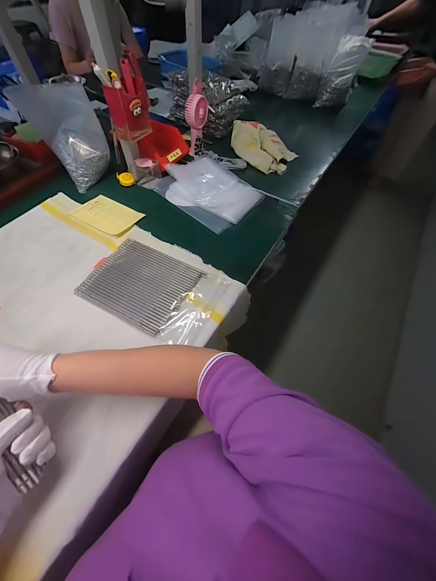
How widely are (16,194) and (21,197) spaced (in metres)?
0.02

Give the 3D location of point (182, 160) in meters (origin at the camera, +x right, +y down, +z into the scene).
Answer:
(-0.109, -0.396, 0.696)

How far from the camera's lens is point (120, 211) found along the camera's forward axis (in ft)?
1.90

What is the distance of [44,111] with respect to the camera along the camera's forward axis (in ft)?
1.75

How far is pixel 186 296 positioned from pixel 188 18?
2.356 feet

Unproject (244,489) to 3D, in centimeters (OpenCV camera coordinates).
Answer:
(2.2, 16.9, 19.4)

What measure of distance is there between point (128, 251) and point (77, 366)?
0.28 m

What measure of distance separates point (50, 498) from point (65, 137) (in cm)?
72.6

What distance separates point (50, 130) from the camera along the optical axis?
0.57 meters

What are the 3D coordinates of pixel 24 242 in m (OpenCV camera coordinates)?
(-0.433, -0.108, 0.512)

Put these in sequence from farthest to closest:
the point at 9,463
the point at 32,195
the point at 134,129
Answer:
the point at 32,195 → the point at 134,129 → the point at 9,463

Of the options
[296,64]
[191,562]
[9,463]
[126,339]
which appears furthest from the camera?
[296,64]

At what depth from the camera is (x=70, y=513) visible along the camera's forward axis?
28.5cm

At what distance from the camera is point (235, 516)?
17.7cm

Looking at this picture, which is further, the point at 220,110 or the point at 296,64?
the point at 296,64

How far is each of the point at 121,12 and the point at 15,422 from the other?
2.02 m

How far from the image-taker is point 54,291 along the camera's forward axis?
0.45 metres

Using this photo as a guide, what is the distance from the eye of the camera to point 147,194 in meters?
0.62

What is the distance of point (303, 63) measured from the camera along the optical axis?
1.02 meters

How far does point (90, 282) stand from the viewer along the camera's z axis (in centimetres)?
45.2

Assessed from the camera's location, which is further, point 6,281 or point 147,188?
point 147,188

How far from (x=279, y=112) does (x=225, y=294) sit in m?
1.20

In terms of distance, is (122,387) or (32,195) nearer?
(122,387)
